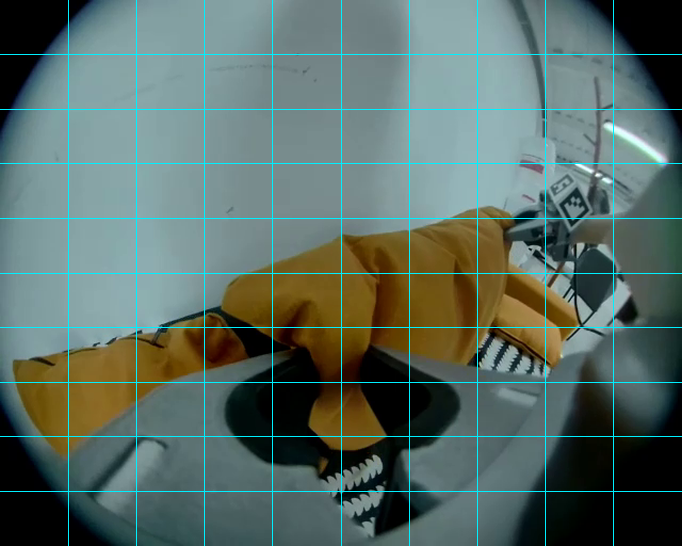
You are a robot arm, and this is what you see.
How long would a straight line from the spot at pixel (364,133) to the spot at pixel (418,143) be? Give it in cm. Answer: 12.7 centimetres
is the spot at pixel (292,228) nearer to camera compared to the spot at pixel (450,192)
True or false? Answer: true
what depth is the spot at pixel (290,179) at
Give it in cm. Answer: 18.2 centimetres
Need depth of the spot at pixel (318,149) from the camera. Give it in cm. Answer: 17.7 centimetres
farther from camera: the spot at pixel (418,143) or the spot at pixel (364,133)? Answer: the spot at pixel (418,143)
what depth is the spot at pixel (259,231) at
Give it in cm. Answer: 19.6 centimetres
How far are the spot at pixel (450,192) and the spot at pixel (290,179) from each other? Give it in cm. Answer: 41.2 centimetres
